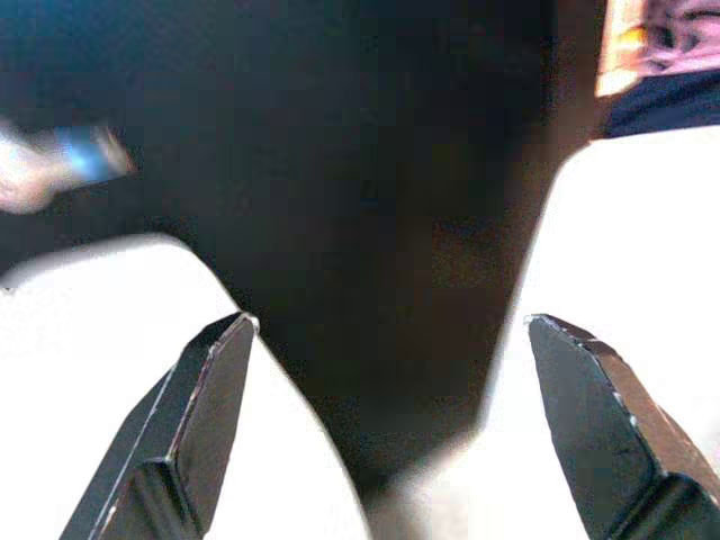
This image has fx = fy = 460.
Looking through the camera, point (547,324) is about 0.105 metres away.
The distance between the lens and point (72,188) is 0.412 metres.
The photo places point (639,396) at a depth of 0.077 metres.
